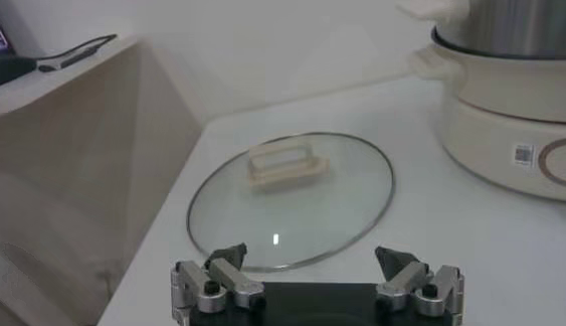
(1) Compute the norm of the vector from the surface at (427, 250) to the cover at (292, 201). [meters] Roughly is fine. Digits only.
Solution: 0.18
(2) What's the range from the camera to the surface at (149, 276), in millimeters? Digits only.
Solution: 390
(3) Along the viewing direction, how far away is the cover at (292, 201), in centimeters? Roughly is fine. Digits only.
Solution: 43
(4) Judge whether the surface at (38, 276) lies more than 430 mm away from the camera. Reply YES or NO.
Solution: YES.
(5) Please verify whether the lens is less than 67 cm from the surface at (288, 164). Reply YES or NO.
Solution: YES.
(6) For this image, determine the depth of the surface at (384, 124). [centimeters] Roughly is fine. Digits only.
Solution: 53
